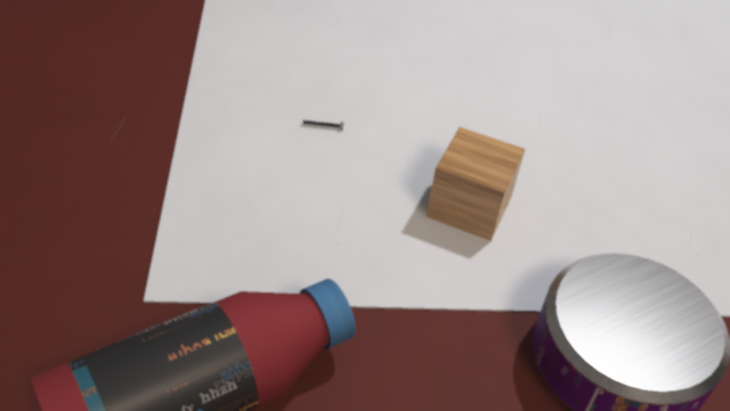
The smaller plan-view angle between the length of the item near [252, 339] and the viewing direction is 54 degrees.
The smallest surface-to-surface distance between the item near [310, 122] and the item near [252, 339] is 141mm.
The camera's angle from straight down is 44 degrees.
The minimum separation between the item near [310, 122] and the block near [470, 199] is 72mm.
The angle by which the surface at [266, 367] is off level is 56 degrees.
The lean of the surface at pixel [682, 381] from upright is 89 degrees.
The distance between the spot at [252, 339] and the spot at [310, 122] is 196mm.
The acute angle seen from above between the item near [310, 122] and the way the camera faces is 90 degrees.
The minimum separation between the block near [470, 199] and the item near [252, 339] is 90mm.
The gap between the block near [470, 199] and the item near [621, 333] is 49mm.
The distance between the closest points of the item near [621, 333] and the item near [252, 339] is 88mm.
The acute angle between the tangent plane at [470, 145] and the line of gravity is 90 degrees.
